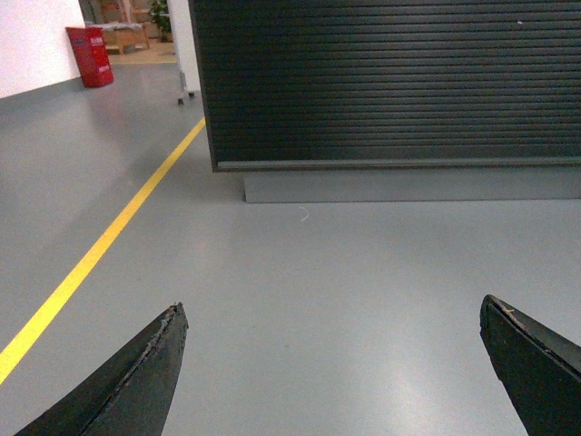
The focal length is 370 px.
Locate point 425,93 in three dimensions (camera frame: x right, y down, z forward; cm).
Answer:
(38.5, -40.5, 110.6)

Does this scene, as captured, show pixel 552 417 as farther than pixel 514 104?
No

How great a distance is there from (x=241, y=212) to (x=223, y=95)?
0.40 metres

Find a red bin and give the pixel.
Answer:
(89, 56)

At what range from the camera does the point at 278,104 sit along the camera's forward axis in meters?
1.13

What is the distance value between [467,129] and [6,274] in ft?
4.75

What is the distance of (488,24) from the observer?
1013 millimetres

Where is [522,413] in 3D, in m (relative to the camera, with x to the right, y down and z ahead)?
(0.051, 0.044, 0.083)

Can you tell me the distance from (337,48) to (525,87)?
587mm

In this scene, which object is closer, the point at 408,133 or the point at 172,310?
the point at 172,310

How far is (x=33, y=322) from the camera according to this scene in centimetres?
86.8

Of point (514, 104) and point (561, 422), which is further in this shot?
point (514, 104)

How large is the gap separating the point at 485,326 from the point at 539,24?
125.7cm

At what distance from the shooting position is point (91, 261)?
3.504 ft

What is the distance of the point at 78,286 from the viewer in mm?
975

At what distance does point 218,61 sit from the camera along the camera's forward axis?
1.07m

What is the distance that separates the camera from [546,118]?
3.744 ft

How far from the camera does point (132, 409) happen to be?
0.240ft
